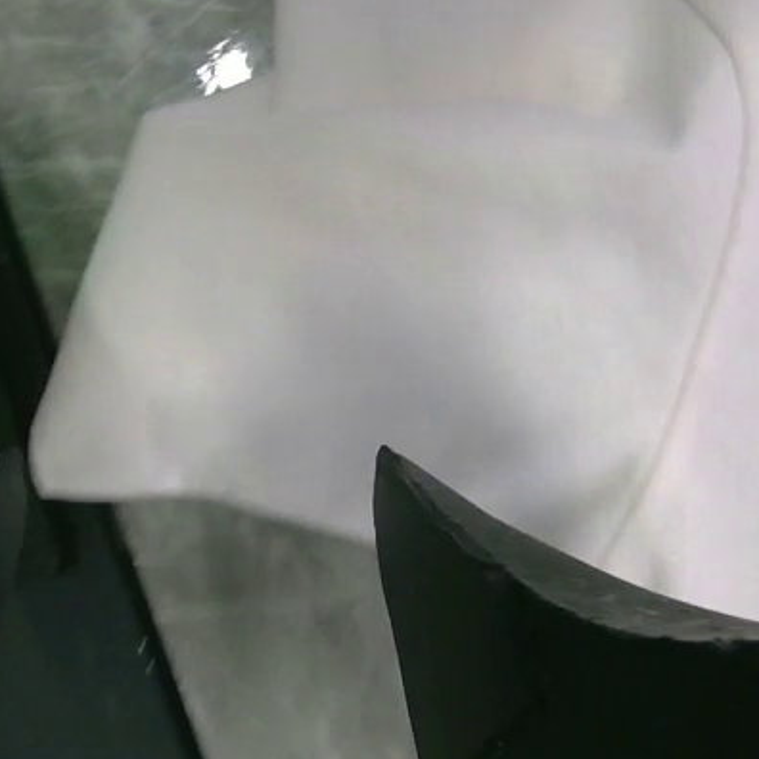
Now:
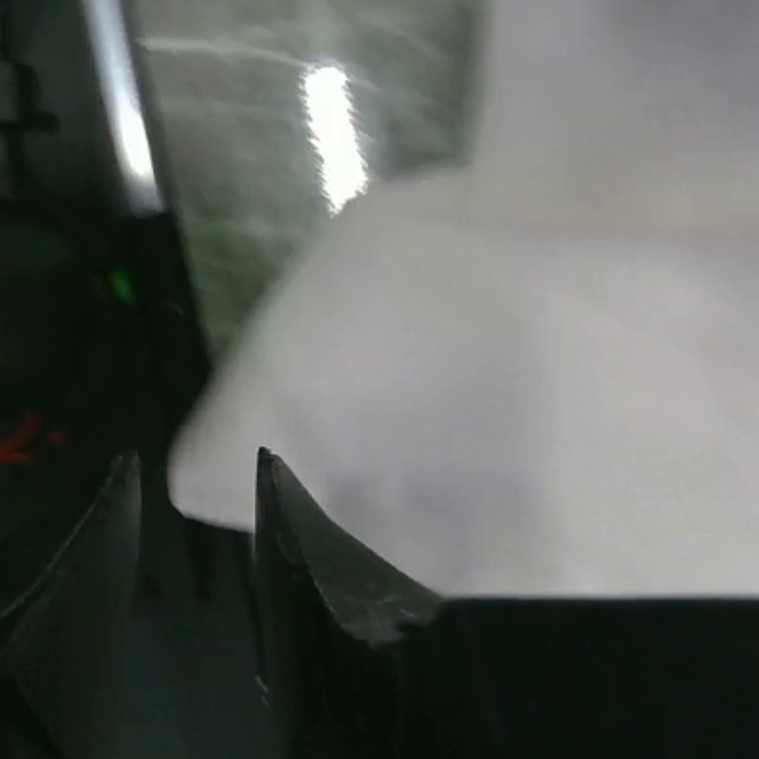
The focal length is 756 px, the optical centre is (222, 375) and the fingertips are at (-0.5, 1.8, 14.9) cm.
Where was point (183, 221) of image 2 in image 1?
[0, 168]
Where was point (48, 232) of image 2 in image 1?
out of view
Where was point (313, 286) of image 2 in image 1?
[132, 214]
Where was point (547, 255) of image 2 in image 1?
[364, 147]
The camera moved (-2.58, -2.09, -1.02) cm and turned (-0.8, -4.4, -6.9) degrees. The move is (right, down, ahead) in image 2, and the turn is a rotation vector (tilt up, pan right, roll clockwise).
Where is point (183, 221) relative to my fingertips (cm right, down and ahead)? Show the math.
Same point in image 1: (0, 168)
Lens distortion: small
Without the rotation = (0, 168) rotated by (0.8, 4.4, 6.9) degrees = (87, 139)
Shift in x = 87 − 183 = -96 px
Pixels from centre = 87 − 222 = -135 px
Depth = (focal length × move right − pixels from centre × move ahead) ÷ shift = (756 × (-2.58) − (-135) × (-1.02)) ÷ (-96) = (-1950.48 − 137.7) ÷ (-96) = -2088.18 ÷ (-96) = 21.8 cm
Right of the camera = (x − centre x) × depth ÷ focal length = (183 − 222) × 21.8 ÷ 756 = -1.1 cm
Down from the camera = (y − centre y) × depth ÷ focal length = (221 − 375) × 21.8 ÷ 756 = -4.4 cm
From the fingertips = (right, down, depth) − fingertips = (-1.1, -4.4, 21.8) − (-0.5, 1.8, 14.9) = (-0.6, -6.2, 6.9) cm
Between the fingers? no
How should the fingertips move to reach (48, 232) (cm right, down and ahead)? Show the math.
Same point in image 1: out of view, so can't triangulate
Depth by eye ≈ 20.5 cm
Right of the camera = (x − centre x) × depth ÷ focal length = (48 − 222) × 20.5 ÷ 756 = -4.7 cm
Down from the camera = (y − centre y) × depth ÷ focal length = (232 − 375) × 20.5 ÷ 756 = -3.9 cm
From the fingertips = (right, down, depth) − fingertips = (-4.7, -3.9, 20.5) − (-0.5, 1.8, 14.9) = (-4.2, -5.7, 5.6) cm
Between the fingers? no
